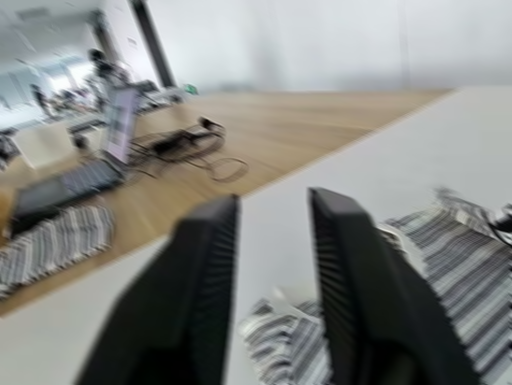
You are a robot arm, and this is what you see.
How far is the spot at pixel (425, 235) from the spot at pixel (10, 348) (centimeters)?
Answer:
47.2 centimetres.
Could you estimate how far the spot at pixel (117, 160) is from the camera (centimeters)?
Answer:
92.1 centimetres.
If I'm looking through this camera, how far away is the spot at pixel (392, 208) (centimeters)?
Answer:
40.1 centimetres.
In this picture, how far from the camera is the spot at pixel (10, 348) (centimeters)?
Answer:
36.4 centimetres.
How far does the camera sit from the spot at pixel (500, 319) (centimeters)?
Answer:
24.8 centimetres.
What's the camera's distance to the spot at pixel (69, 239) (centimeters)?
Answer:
55.4 centimetres.
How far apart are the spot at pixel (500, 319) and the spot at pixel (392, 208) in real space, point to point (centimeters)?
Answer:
17.2 centimetres.
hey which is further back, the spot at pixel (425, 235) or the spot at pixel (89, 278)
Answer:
The spot at pixel (89, 278).
